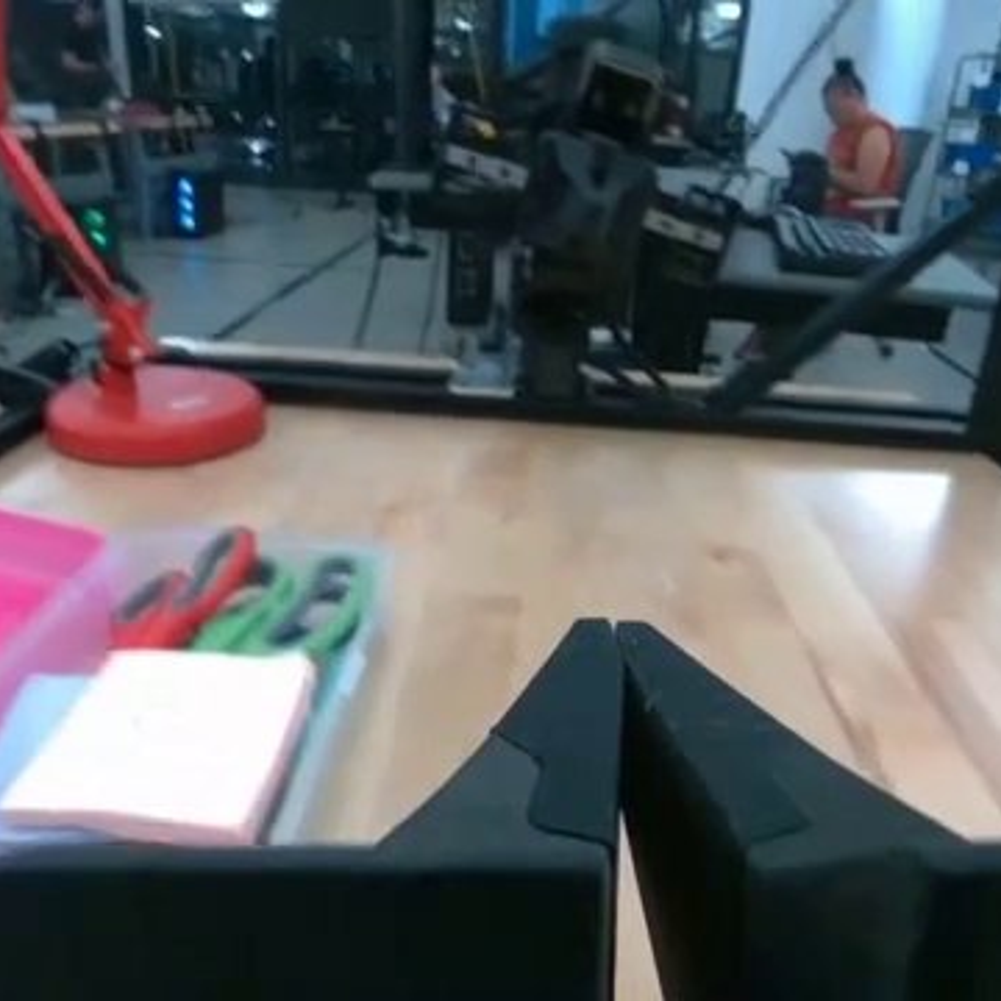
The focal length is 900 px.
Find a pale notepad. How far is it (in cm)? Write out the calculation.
Pixel: (159, 763)
Opposite edges: (47, 744), (294, 750)
Size in pixels = sqrt((294 - 47)^2 + (750 - 744)^2) = 247 px
Actual size ≈ 7.7 cm
Distance from the camera = focal length * actual size / size in pixels = 900 * 7.7 / 247 = 28.1 cm
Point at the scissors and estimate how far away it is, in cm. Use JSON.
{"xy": [159, 615], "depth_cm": 36.4}
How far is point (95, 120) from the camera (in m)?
4.89
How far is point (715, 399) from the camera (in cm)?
72.4
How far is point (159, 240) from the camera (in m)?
5.29
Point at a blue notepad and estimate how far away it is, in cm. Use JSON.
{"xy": [48, 693], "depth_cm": 31.7}
